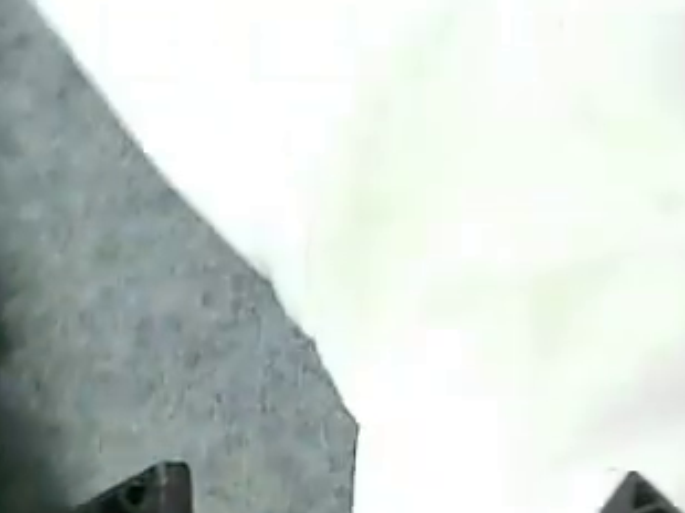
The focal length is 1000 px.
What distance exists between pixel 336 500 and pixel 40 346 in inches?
2.46

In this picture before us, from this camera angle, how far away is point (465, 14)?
0.182 meters

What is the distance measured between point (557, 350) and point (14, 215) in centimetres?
10.0

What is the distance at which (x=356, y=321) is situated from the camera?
0.182 m

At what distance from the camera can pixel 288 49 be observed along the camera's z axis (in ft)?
0.589

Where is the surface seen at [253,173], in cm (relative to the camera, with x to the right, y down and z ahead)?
(-1.6, -1.5, 18.0)

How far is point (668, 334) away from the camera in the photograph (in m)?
0.176

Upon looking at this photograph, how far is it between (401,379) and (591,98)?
59 mm

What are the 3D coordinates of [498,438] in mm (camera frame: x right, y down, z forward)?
(28, 33, 182)

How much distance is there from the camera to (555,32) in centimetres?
18.4

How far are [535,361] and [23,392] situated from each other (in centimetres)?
9.3

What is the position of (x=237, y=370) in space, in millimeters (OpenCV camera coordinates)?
(-19, 21, 184)

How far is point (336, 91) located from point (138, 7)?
0.125 feet

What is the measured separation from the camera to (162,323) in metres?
0.182

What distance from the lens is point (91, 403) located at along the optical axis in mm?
182

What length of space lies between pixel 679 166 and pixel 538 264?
0.097 feet

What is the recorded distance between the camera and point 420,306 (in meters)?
0.183

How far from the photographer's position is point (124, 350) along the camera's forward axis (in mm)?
182
